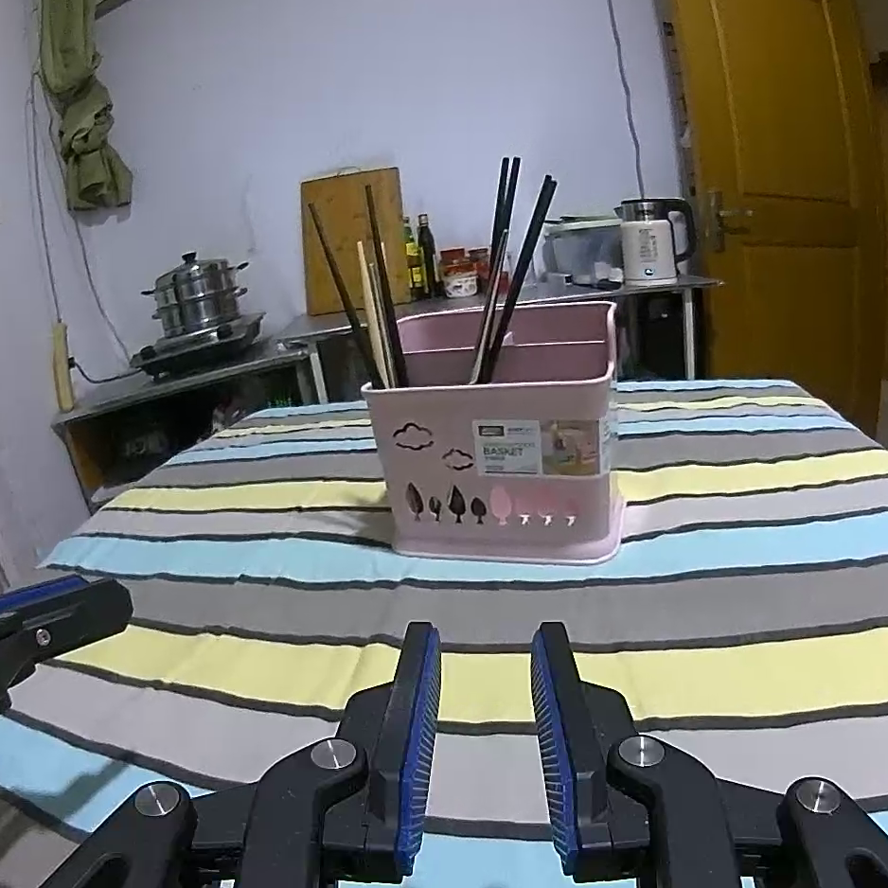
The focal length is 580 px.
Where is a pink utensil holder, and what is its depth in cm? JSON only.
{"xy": [503, 469], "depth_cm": 33.1}
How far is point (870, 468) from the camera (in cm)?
37.3
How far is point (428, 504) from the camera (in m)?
0.359
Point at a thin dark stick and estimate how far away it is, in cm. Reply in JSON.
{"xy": [544, 199], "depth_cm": 31.7}
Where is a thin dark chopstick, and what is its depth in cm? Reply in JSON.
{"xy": [381, 272], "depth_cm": 35.4}
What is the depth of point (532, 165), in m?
1.647
